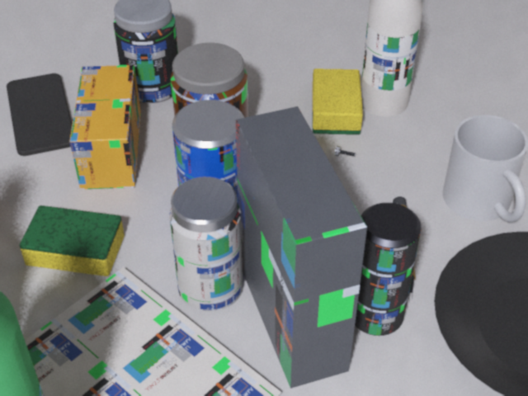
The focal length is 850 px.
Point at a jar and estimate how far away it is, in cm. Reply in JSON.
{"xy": [207, 242], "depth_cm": 75.3}
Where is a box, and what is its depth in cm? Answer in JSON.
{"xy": [299, 244], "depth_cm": 63.0}
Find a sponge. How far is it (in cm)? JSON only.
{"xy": [337, 101], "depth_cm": 100.4}
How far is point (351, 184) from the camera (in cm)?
95.3
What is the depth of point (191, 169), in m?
0.865
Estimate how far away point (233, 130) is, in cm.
85.0
